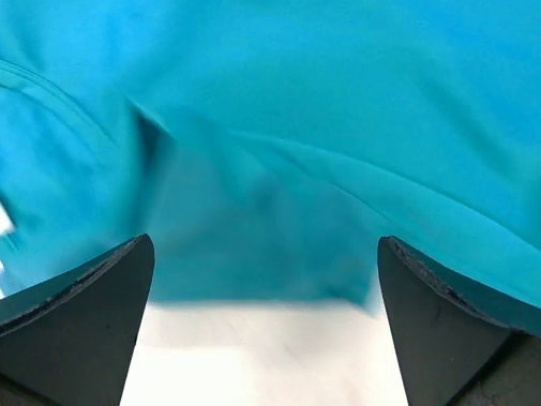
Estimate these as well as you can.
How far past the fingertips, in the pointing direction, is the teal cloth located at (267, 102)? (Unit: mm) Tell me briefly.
Close to 120 mm.

